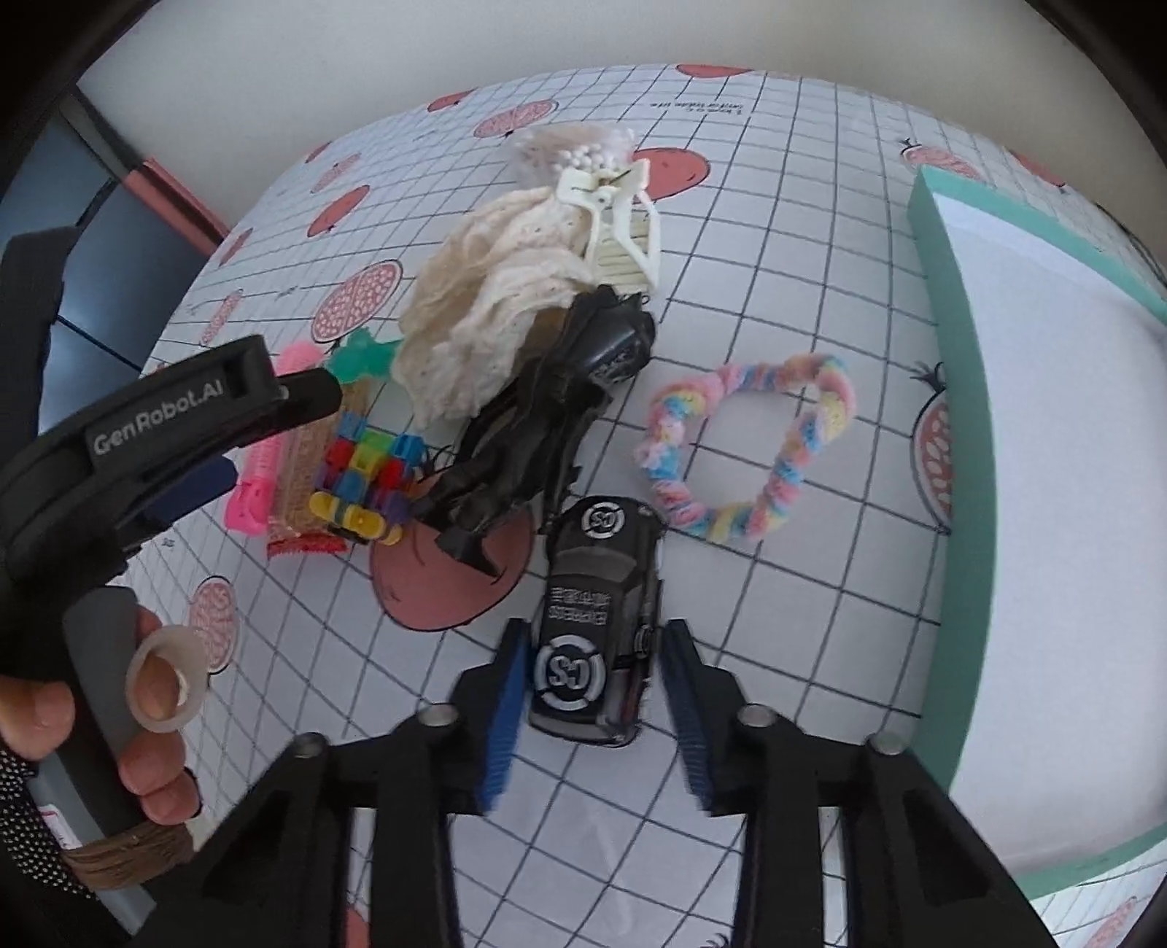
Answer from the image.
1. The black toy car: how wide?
My estimate is 1.3 in.
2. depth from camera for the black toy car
4.3 in or so.
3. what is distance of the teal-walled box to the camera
Looks like 4.7 in.
